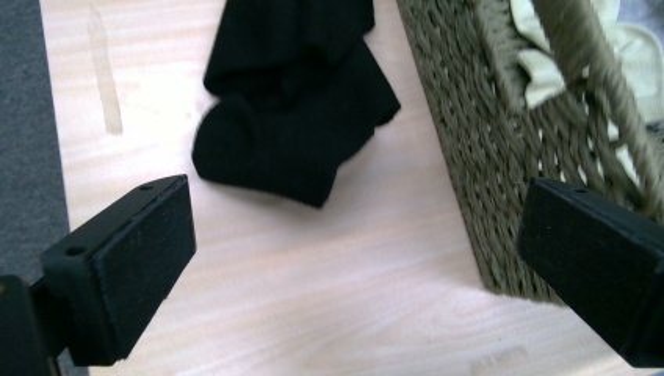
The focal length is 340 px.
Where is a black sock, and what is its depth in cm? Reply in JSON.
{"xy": [293, 118], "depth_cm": 21.4}
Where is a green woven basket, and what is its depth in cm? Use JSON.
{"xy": [476, 148], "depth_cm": 19.3}
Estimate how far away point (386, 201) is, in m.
0.218
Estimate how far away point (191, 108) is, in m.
0.215
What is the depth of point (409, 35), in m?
0.238
